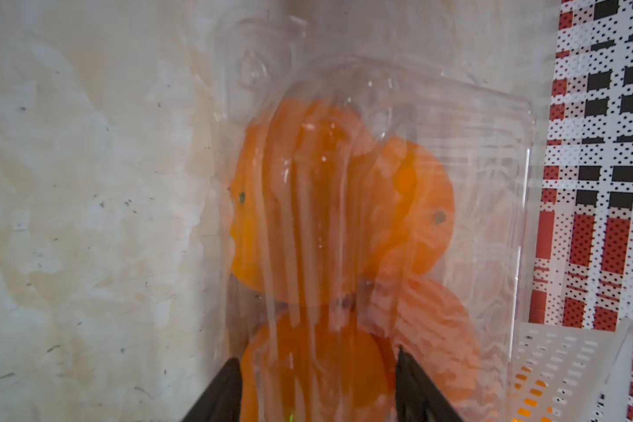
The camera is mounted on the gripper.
Prompt: How far is the white perforated plastic basket at x=571, y=363 from my fingertips (m)?
Response: 0.245 metres

